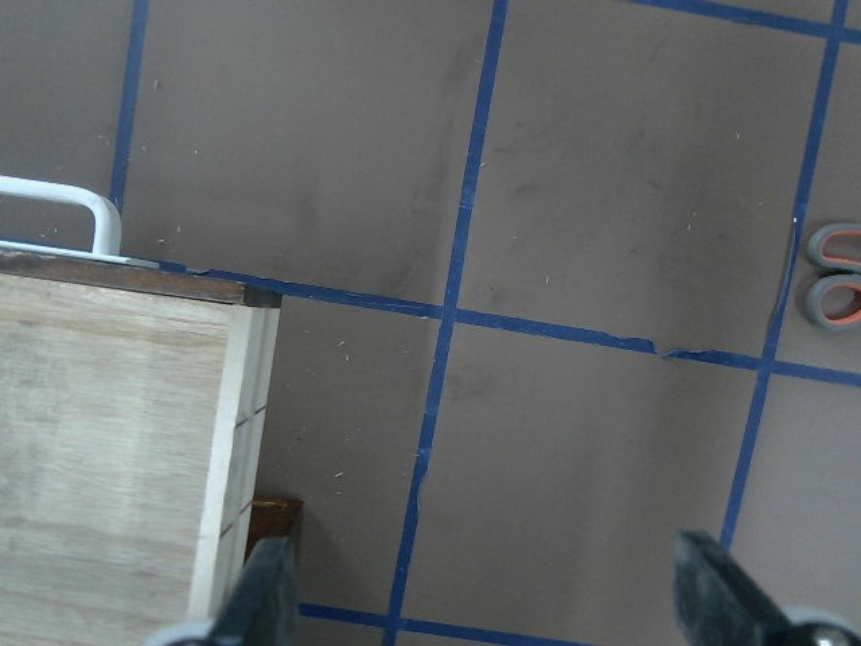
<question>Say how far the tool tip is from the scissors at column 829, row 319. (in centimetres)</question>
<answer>41.0 cm</answer>
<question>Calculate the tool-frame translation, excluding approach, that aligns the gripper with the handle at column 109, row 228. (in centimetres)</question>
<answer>left by 16.6 cm and up by 8.9 cm</answer>
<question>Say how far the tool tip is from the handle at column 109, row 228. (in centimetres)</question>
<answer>23.7 cm</answer>
